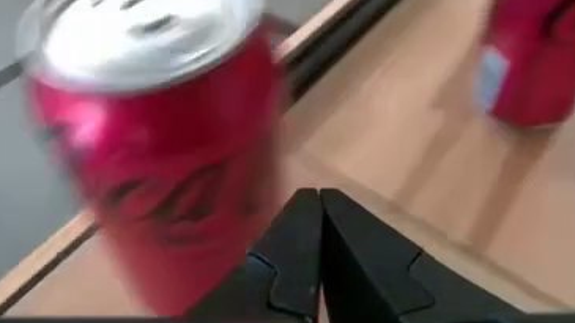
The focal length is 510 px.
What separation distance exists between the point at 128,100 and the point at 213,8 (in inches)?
1.21

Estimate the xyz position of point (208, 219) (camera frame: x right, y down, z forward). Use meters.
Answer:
(-0.020, 0.015, 0.133)

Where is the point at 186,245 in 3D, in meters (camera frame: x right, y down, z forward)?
(-0.028, 0.023, 0.140)

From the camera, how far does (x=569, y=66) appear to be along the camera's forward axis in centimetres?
26.9

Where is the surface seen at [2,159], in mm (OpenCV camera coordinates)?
(-801, -5, 1409)

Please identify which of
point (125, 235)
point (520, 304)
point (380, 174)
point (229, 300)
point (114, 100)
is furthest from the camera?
point (380, 174)

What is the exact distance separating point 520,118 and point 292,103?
0.14m

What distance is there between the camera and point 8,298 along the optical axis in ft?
0.78

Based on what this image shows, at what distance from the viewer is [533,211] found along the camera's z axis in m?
0.28

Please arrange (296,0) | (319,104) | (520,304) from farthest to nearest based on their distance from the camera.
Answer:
(296,0), (319,104), (520,304)

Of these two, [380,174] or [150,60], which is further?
[380,174]

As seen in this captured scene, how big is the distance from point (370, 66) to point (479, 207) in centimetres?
12.4

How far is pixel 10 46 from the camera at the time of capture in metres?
1.72

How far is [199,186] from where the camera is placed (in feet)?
0.40

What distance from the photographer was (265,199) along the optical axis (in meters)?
0.15

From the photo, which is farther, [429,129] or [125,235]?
[429,129]

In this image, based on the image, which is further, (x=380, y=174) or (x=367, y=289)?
(x=380, y=174)

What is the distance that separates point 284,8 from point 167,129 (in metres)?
1.83

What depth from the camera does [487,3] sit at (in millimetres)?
397

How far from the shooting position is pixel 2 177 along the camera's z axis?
1.37 metres

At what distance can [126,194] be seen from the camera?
12.2cm

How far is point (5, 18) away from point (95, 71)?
206.7cm
